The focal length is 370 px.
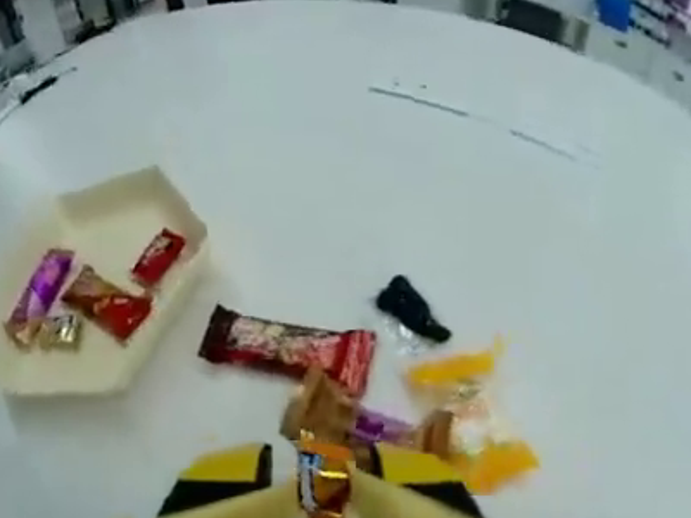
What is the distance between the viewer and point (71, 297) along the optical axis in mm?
210

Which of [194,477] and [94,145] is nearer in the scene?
[194,477]

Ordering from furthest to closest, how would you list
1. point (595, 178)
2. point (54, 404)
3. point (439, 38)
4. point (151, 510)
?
point (439, 38), point (595, 178), point (54, 404), point (151, 510)

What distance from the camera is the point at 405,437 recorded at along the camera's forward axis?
0.502 ft

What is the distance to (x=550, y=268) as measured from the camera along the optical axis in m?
0.240

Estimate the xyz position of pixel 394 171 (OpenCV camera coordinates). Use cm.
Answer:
(4.3, -7.6, 30.9)

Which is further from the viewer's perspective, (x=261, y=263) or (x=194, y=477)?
(x=261, y=263)

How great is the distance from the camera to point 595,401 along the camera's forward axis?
174 mm

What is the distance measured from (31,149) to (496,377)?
2.327 feet

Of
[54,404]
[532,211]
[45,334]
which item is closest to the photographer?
[54,404]

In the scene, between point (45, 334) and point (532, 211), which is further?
point (532, 211)

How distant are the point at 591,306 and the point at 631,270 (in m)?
0.072

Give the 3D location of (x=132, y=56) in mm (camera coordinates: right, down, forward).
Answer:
(-518, -523, 691)

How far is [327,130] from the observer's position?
357 millimetres

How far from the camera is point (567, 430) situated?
0.165 metres

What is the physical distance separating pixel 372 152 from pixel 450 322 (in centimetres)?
18.1

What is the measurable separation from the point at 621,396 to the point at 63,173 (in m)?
0.602

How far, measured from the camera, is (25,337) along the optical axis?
191 mm

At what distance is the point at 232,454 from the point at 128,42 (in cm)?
124.0

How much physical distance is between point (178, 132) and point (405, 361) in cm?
35.8

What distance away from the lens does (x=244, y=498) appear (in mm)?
69

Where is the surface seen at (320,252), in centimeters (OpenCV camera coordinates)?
(-1.7, -0.4, 25.1)

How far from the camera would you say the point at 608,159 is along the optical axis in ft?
1.119
